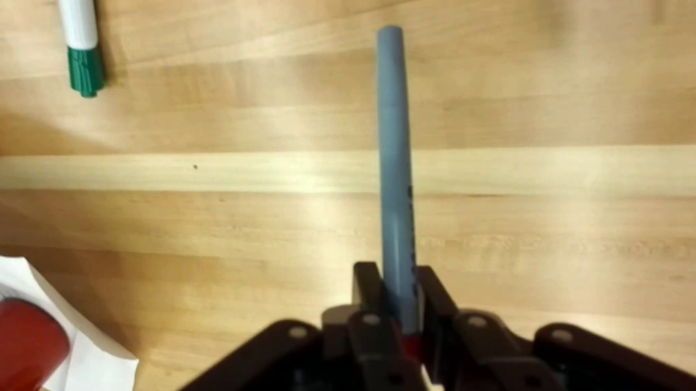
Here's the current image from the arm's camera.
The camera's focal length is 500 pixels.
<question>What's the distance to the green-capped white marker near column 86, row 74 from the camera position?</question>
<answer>Around 0.278 m</answer>
